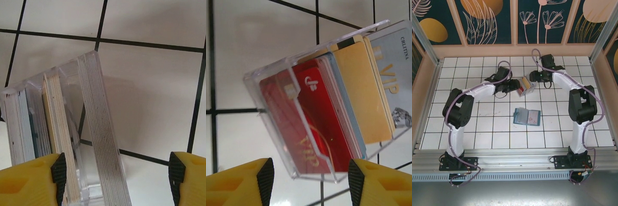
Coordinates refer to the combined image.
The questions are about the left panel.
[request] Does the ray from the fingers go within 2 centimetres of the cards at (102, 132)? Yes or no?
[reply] yes
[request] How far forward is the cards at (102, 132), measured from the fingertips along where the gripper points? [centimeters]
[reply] 2.9
